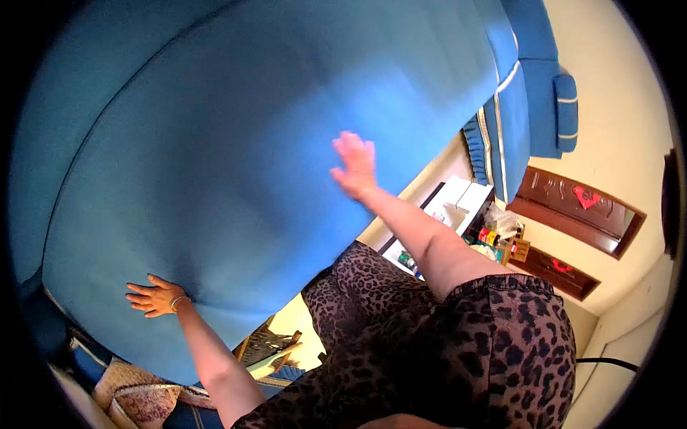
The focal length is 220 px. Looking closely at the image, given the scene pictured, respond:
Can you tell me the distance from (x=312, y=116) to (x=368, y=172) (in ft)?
0.629

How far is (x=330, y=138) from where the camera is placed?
0.492m

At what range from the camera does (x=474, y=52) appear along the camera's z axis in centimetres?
69.3

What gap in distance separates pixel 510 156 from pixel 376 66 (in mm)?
1366

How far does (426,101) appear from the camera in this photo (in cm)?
61.4

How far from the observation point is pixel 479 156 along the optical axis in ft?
4.811

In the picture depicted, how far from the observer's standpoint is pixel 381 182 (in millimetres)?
611

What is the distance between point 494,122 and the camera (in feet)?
3.704

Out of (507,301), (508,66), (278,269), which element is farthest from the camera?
(508,66)

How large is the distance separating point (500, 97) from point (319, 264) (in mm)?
1376

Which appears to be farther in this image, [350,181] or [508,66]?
[508,66]

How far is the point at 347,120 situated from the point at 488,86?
86.1 cm

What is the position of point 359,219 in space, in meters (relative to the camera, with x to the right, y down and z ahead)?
(0.041, 0.044, 0.574)

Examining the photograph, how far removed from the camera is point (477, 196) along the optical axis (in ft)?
3.847

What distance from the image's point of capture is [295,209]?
1.582 feet

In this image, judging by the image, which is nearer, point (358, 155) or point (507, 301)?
point (507, 301)

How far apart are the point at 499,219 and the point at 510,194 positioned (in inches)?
22.53

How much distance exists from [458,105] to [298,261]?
0.772 meters

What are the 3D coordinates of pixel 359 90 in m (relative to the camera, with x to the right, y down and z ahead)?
(0.039, -0.282, 0.500)

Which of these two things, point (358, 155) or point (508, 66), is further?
point (508, 66)

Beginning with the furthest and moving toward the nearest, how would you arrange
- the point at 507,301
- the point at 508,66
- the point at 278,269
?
the point at 508,66, the point at 278,269, the point at 507,301

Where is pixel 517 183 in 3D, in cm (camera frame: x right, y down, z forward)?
(157.0, -17.5, 152.6)

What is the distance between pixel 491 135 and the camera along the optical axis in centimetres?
123.5
